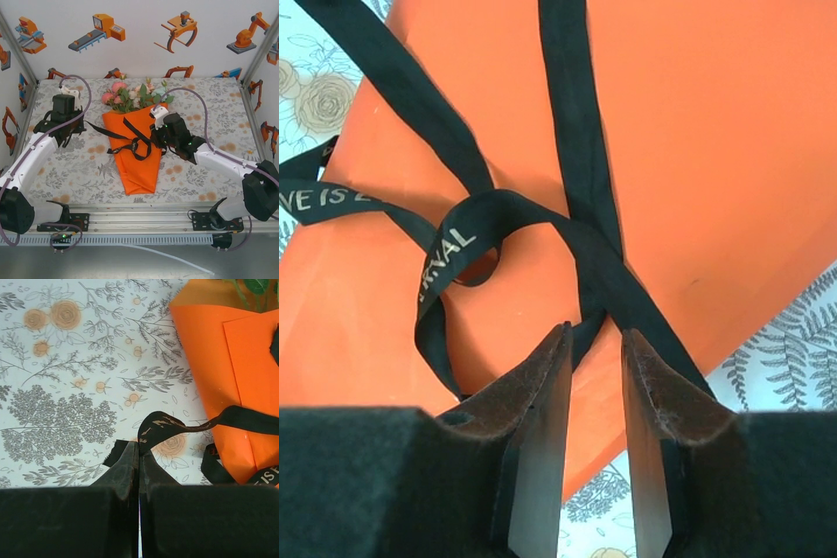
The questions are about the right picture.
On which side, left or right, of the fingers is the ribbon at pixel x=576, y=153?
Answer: left
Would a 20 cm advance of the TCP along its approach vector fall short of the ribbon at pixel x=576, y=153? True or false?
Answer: false
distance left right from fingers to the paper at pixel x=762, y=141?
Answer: right 79 mm
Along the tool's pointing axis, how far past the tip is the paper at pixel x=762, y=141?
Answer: approx. 110 mm
